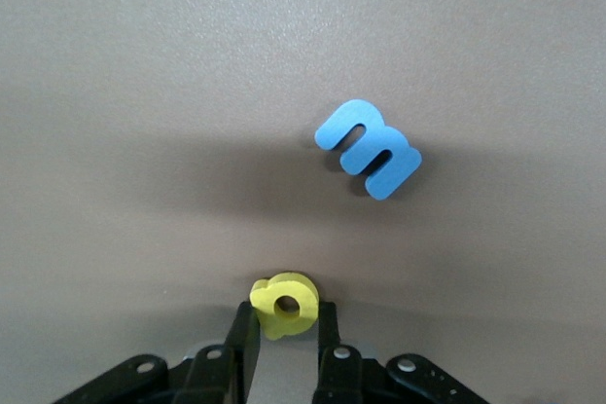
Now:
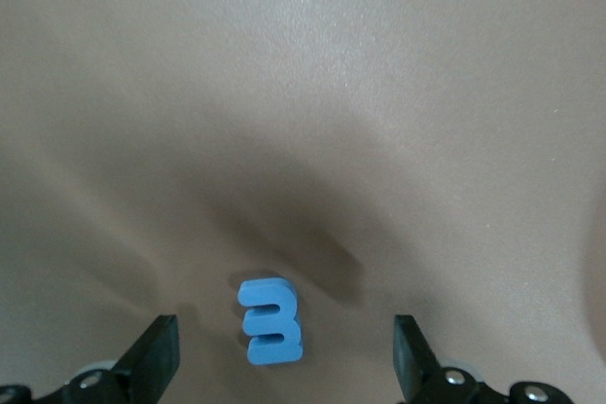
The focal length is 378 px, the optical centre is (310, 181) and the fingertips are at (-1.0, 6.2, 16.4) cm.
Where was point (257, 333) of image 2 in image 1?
[363, 166]
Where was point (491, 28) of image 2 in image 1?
out of view
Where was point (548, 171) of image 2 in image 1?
out of view
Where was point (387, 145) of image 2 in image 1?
out of view
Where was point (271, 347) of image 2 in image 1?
[386, 169]
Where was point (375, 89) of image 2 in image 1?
out of view
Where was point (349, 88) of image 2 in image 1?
out of view
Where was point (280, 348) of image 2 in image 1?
[395, 165]
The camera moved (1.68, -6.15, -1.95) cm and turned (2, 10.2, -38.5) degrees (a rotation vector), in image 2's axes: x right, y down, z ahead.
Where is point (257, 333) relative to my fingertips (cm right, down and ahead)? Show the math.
In image 1: (363, 166)
Lens distortion: small
With the camera's turn undone = (363, 166) rotated by (-2, -10.2, 38.5) degrees = (294, 193)
Shift in y = 193 - 333 = -140 px
Pixels from centre = 193 - 181 = 12 px
Depth = (focal length · move down - pixels from centre · move ahead) / shift = (378 · (-6.15) - 12 · (-1.95)) / (-140) = (-2324.7 - (-23.4)) / (-140) = -2301.3 / (-140) = 16.4 cm
Right of the camera = (x - centre x) · depth / focal length = (257 - 310) · 16.4 / 378 = -2.3 cm
Down from the camera = (y - centre y) · depth / focal length = (333 - 181) · 16.4 / 378 = 6.6 cm
Offset = (right, down, depth) - fingertips = (-2.3, 6.6, 16.4) - (-1.0, 6.2, 16.4) = (-1.3, 0.4, 0.0) cm
If I closed now, would that point be between the fingertips? yes
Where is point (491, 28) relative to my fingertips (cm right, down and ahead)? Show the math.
In image 1: out of view, so can't triangulate
Depth by eye ≈ 14.8 cm
Right of the camera = (x - centre x) · depth / focal length = (491 - 310) · 14.8 / 378 = 7.1 cm
Down from the camera = (y - centre y) · depth / focal length = (28 - 181) · 14.8 / 378 = -6.0 cm
Offset = (right, down, depth) - fingertips = (7.1, -6.0, 14.8) - (-1.0, 6.2, 16.4) = (8.1, -12.2, -1.6) cm
If I closed now, would that point be between the fingertips? no
